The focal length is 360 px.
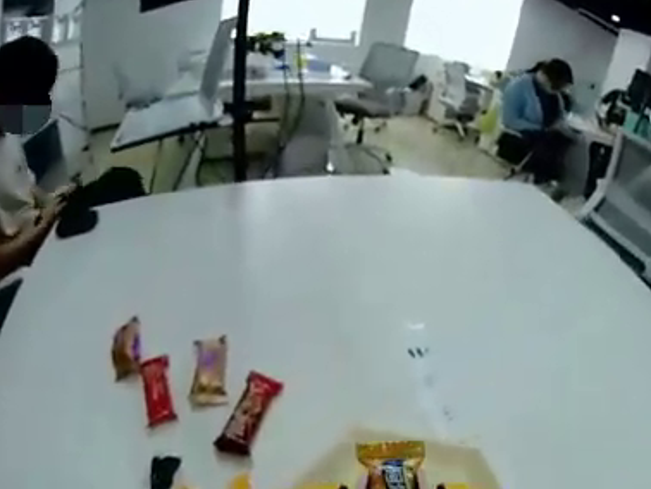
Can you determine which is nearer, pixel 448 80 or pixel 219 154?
pixel 219 154

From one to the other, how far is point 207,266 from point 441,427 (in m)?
0.38

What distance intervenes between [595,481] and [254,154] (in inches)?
123.45

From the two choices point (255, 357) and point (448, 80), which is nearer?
point (255, 357)

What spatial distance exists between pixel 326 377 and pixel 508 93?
7.601ft

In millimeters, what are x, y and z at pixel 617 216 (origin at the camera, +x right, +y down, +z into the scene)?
(1316, -203, 1293)

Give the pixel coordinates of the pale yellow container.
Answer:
[433,458]

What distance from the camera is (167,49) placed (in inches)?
138.65

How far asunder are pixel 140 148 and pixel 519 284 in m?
3.72

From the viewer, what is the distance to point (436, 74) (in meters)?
4.38

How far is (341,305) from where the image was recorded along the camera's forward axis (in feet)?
1.48

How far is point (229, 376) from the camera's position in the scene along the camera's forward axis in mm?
355

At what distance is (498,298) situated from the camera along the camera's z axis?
18.94 inches

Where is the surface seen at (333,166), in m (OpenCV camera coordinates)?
(0.042, -0.554, 2.543)

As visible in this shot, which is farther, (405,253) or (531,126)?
(531,126)

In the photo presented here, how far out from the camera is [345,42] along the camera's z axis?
13.878 feet

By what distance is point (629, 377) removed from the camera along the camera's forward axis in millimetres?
354

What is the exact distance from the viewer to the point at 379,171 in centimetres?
273.5
